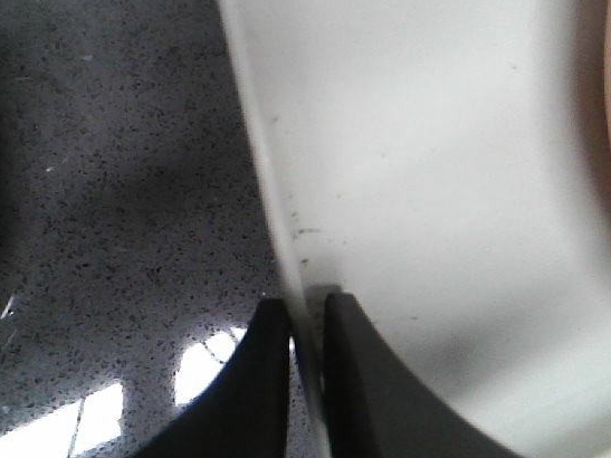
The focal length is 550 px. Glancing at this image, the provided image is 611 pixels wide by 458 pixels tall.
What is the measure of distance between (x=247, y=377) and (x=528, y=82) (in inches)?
3.91

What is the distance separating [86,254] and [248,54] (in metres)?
0.162

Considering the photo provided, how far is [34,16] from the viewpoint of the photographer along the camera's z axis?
0.790 ft

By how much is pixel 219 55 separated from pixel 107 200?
84 millimetres

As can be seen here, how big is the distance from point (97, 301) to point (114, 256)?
0.021m

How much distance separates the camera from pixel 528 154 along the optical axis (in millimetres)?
137

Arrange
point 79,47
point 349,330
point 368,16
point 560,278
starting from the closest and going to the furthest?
point 349,330 → point 368,16 → point 560,278 → point 79,47

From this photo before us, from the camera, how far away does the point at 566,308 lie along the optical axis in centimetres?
14.6

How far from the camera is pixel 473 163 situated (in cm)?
13.3

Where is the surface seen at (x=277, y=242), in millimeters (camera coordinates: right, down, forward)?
(-7, 3, 132)

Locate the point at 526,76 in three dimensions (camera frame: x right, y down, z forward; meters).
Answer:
(0.054, -0.037, 0.134)

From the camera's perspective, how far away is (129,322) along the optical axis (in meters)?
0.250

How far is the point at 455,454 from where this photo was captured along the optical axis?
0.217 ft

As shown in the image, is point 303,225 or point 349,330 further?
point 303,225

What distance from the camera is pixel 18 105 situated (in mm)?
244

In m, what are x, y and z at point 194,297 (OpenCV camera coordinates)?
(-0.051, 0.032, 0.258)

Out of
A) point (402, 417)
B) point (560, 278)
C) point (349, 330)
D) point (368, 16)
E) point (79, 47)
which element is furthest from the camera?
point (79, 47)

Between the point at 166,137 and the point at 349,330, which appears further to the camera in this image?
the point at 166,137

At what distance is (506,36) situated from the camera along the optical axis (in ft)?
0.428

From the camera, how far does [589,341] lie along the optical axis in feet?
0.492

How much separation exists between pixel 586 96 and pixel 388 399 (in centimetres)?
10.3

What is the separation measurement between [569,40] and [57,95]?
207 mm
